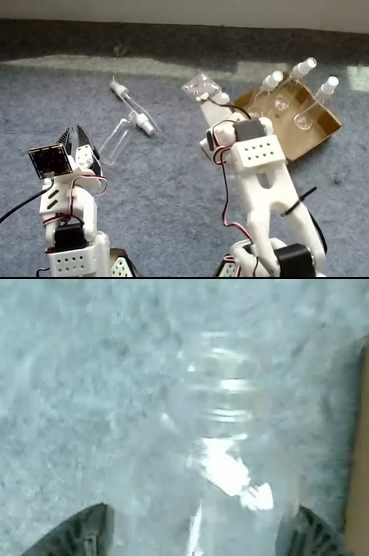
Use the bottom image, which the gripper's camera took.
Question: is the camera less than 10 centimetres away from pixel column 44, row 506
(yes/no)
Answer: No.

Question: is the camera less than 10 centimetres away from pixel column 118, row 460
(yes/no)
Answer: No.

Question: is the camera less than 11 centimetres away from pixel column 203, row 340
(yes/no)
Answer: No.

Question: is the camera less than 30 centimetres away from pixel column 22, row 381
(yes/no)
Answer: Yes.

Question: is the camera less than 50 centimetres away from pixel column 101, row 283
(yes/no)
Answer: Yes.

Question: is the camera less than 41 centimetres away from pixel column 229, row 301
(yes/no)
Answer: Yes.

